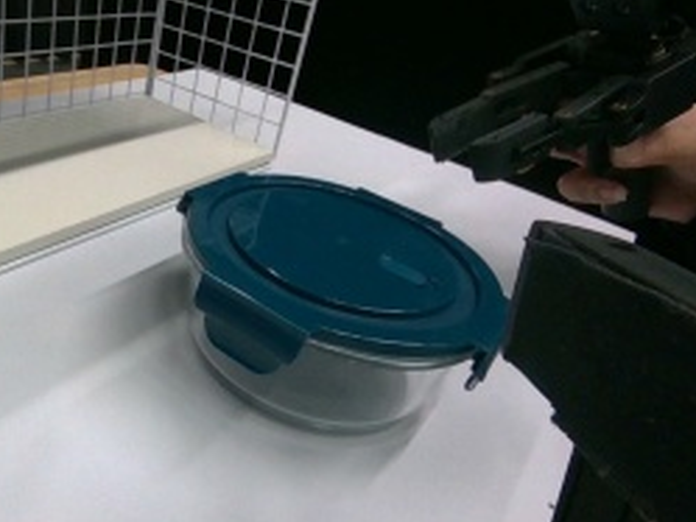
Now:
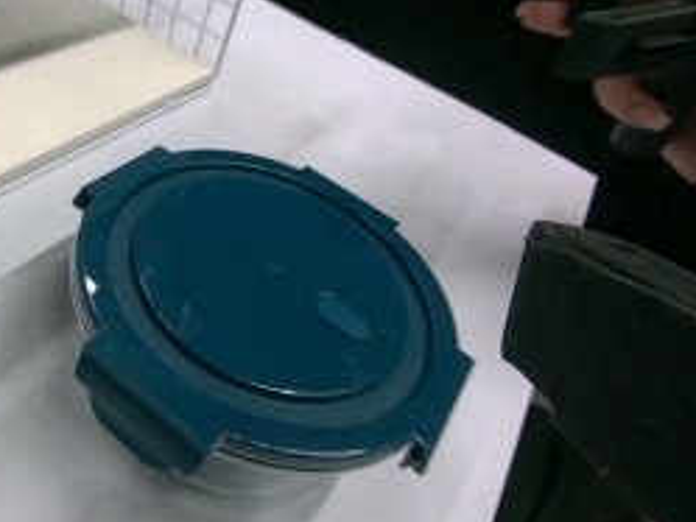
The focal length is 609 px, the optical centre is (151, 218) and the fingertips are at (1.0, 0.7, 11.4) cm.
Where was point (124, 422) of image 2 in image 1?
[235, 334]
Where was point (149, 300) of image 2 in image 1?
[247, 252]
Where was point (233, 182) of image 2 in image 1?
[303, 194]
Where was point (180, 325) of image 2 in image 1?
[273, 267]
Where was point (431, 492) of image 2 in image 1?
[504, 445]
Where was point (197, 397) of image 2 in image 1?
[293, 304]
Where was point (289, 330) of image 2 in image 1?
[360, 275]
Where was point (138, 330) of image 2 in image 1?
[240, 267]
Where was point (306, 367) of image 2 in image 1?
[378, 295]
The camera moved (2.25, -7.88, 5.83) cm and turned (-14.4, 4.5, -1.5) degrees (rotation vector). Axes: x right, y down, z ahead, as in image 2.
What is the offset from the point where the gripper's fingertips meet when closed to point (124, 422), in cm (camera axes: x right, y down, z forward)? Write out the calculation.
Same point in image 1: (235, 334)
Lens distortion: small
Corrected for the turn = (235, 334) rotated by (14.4, -4.5, 1.5) degrees = (184, 181)
Shift in y = 181 - 422 = -241 px
Pixels from centre = 181 - 218 = -37 px
Depth = (focal length * move down - pixels from centre * move ahead) / shift = (609 * (-7.88) - (-37) * 5.83) / (-241) = (-4798.92 - (-215.71)) / (-241) = -4583.21 / (-241) = 19.0 cm
Right of the camera = (x - centre x) * depth / focal length = (124 - 151) * 19.0 / 609 = -0.8 cm
Down from the camera = (y - centre y) * depth / focal length = (422 - 218) * 19.0 / 609 = 6.4 cm
Offset = (right, down, depth) - fingertips = (-0.8, 6.4, 19.0) - (1.0, 0.7, 11.4) = (-1.8, 5.7, 7.6) cm
Is that point where the fingertips would close? no
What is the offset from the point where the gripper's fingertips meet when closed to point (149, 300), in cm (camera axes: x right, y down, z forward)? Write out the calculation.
Same point in image 1: (247, 252)
Lens distortion: small
Corrected for the turn = (247, 252) rotated by (14.4, -4.5, 1.5) degrees = (201, 100)
Shift in y = 100 - 300 = -200 px
Pixels from centre = 100 - 218 = -118 px
Depth = (focal length * move down - pixels from centre * move ahead) / shift = (609 * (-7.88) - (-118) * 5.83) / (-200) = (-4798.92 - (-687.94)) / (-200) = -4110.98 / (-200) = 20.6 cm
Right of the camera = (x - centre x) * depth / focal length = (149 - 151) * 20.6 / 609 = -0.1 cm
Down from the camera = (y - centre y) * depth / focal length = (300 - 218) * 20.6 / 609 = 2.8 cm
Offset = (right, down, depth) - fingertips = (-0.1, 2.8, 20.6) - (1.0, 0.7, 11.4) = (-1.1, 2.1, 9.2) cm
Is that point where the fingertips would close? no
